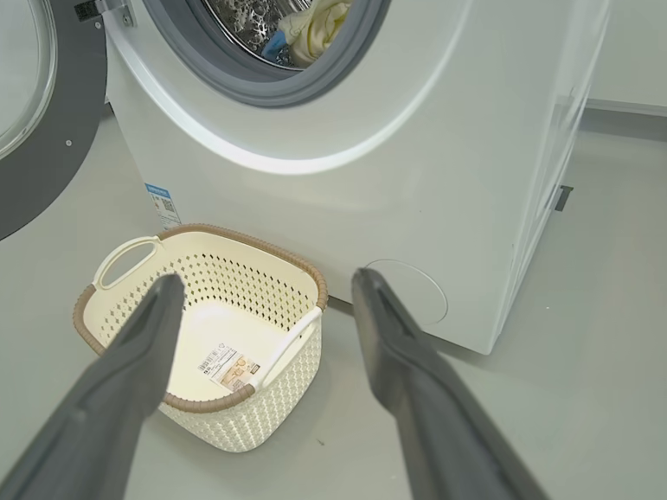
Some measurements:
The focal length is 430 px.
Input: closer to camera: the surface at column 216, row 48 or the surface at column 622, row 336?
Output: surface at column 216, row 48
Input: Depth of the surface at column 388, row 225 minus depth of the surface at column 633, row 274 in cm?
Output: -18.9
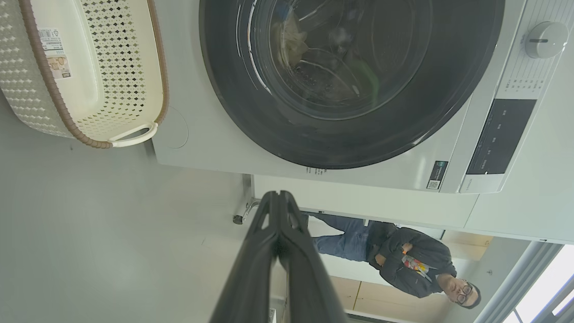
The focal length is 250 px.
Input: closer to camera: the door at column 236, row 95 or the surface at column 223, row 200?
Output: door at column 236, row 95
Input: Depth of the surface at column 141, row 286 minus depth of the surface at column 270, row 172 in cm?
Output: 9.6
